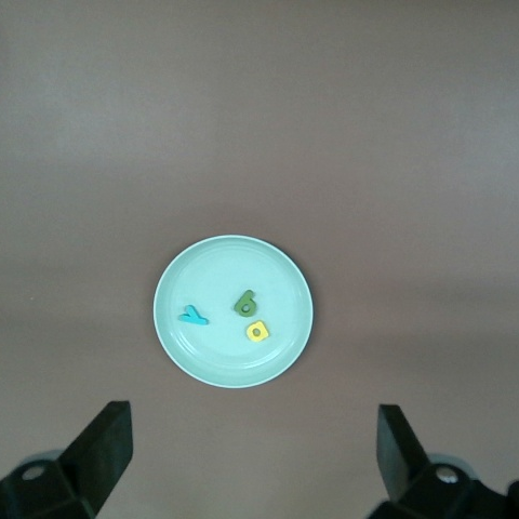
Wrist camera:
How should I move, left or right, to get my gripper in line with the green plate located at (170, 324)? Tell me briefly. Hmm, left.
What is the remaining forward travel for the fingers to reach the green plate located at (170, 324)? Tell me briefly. About 14.6in.
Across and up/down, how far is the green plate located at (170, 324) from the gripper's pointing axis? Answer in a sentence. You'd move 5.3in to the left and 2.6in down.
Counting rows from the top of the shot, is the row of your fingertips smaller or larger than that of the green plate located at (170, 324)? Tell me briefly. The row number is larger for the fingertips.
